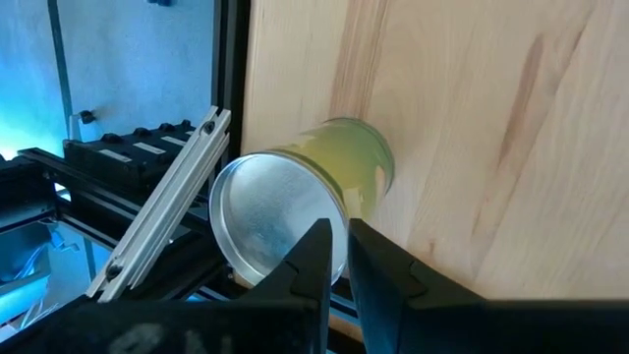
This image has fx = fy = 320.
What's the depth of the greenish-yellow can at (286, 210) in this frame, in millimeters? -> 143 mm
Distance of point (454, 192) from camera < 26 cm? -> yep
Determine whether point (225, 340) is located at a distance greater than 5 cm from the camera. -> nope
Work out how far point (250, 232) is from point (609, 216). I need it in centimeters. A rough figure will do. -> 18 cm
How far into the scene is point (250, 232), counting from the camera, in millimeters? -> 154 mm
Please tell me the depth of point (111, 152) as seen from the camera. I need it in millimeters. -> 358 mm
